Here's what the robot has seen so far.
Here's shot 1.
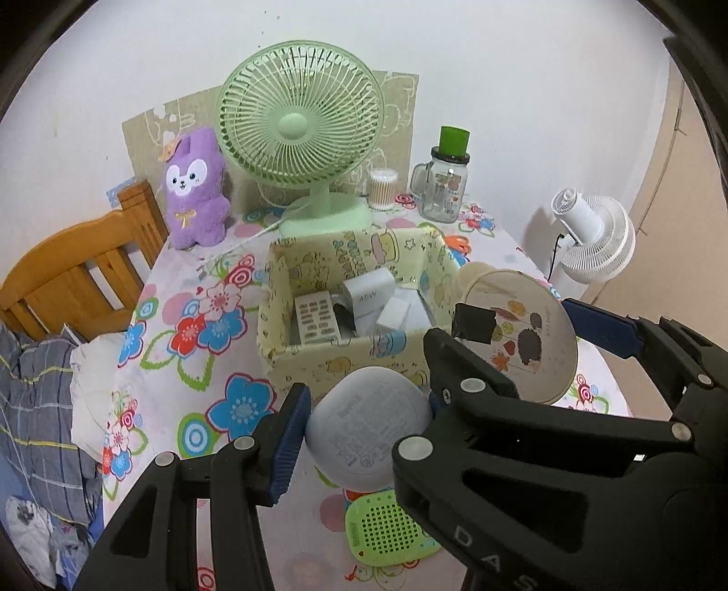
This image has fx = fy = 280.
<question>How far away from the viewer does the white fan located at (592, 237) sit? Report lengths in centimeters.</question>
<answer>55.8 centimetres</answer>
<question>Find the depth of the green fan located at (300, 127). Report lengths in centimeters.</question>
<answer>26.2 centimetres</answer>
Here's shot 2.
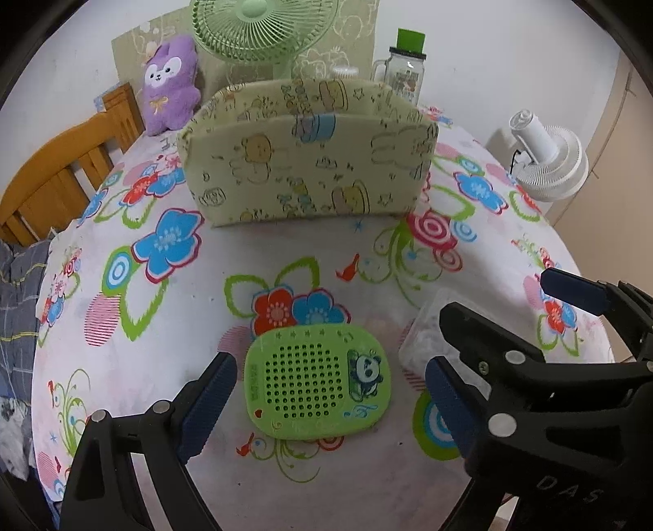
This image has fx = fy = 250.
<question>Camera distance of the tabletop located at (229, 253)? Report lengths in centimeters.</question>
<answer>20.0 centimetres</answer>
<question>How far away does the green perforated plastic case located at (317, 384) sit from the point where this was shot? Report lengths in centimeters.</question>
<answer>14.2 centimetres</answer>
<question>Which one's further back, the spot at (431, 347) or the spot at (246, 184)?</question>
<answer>the spot at (246, 184)</answer>
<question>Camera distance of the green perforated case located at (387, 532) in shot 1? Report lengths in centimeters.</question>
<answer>19.2 centimetres</answer>
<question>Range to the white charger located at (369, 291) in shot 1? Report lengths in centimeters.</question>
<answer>31.5 centimetres</answer>
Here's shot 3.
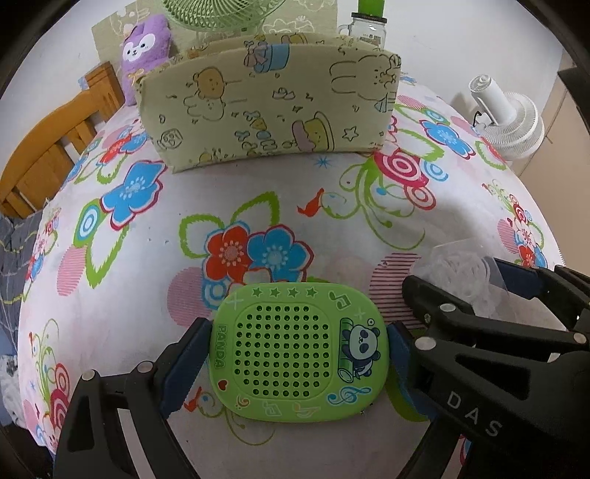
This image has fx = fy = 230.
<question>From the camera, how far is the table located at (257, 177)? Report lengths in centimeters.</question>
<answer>17.0 centimetres</answer>
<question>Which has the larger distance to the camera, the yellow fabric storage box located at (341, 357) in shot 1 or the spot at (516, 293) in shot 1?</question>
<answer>the yellow fabric storage box located at (341, 357) in shot 1</answer>
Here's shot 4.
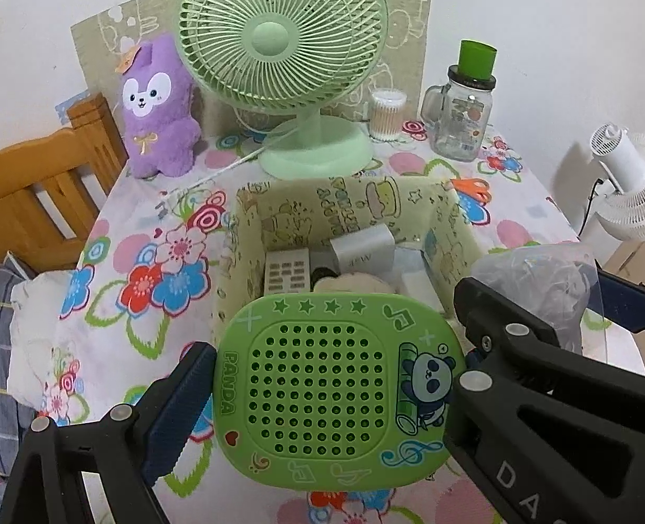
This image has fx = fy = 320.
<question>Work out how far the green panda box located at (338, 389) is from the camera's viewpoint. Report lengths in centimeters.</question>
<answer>10.2 centimetres</answer>
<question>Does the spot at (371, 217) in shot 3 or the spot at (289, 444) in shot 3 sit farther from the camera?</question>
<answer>the spot at (371, 217) in shot 3</answer>
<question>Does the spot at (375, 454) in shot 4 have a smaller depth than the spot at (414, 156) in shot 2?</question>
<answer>yes</answer>
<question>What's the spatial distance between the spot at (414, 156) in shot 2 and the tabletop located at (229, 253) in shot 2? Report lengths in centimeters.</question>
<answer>17.1 centimetres</answer>
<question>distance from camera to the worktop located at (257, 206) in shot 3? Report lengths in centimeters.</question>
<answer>15.6 centimetres</answer>
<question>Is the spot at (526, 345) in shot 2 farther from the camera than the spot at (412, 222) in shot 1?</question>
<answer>no</answer>
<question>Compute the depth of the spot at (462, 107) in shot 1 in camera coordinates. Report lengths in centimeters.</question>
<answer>45.4 centimetres</answer>
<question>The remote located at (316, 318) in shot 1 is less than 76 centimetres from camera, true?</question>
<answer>yes</answer>
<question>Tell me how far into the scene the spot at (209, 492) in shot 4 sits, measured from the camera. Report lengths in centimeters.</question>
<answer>20.5 centimetres</answer>
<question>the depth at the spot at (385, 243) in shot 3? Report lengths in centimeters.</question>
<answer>14.2 centimetres</answer>
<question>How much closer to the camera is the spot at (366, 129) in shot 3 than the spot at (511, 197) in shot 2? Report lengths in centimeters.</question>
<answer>11.7 centimetres</answer>
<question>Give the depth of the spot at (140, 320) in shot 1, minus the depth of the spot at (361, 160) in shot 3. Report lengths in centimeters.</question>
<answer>15.3 centimetres</answer>
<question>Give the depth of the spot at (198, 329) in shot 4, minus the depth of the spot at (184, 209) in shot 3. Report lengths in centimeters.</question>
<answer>14.2 centimetres</answer>
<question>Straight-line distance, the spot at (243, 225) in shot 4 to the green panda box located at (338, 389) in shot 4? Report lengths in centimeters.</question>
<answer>19.5 centimetres</answer>
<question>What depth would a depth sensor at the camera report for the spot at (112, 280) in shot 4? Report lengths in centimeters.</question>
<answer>34.0 centimetres</answer>
